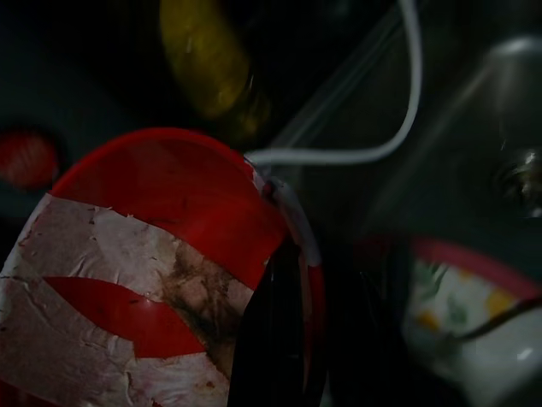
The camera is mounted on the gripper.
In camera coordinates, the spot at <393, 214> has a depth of 19 in.
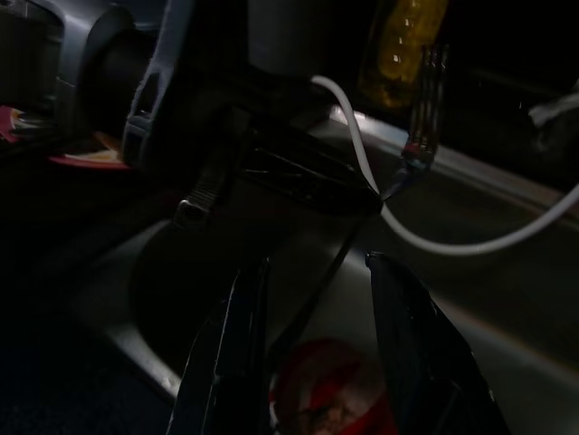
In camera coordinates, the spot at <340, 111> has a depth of 19 in.
